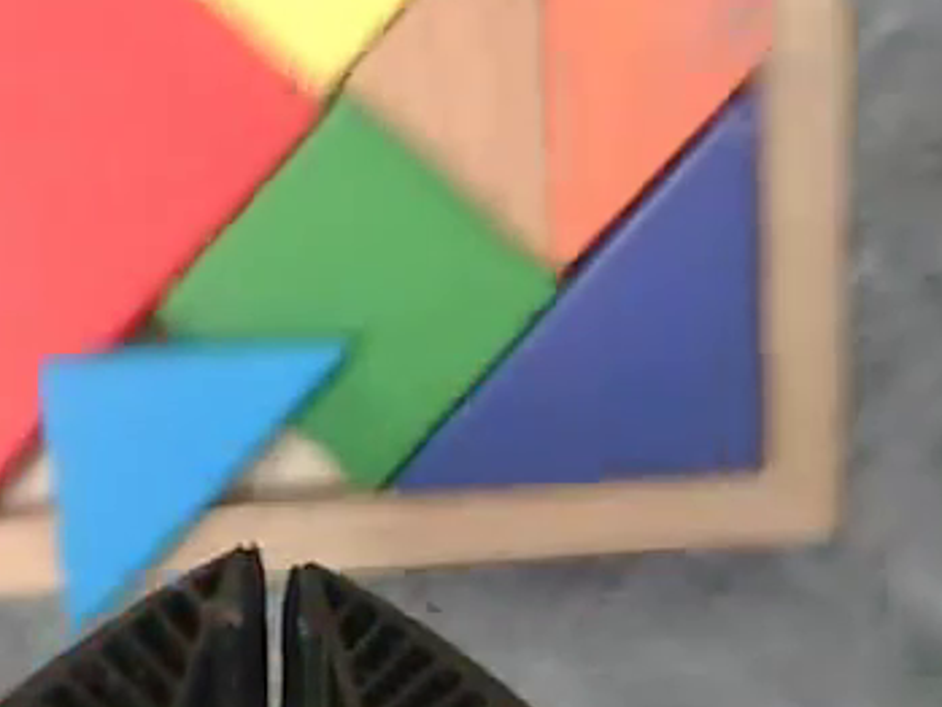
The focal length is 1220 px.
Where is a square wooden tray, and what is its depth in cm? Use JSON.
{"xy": [802, 155], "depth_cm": 15.8}
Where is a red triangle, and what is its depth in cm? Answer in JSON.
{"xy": [31, 155], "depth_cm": 15.1}
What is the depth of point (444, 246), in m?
0.15
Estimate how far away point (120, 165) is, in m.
0.15
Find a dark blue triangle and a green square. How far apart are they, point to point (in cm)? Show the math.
Dark blue triangle: at (638, 341), depth ≈ 16.0 cm
Green square: at (381, 265), depth ≈ 15.5 cm
Gap in the image plane ≈ 3.5 cm
Depth gap = 16.0 - 15.5 = 0.5 cm
Straight-line distance = sqrt(gap in the image plane^2 + depth gap^2) = sqrt(3.5^2 + 0.5^2) = 3.5 cm
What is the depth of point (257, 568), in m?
0.13
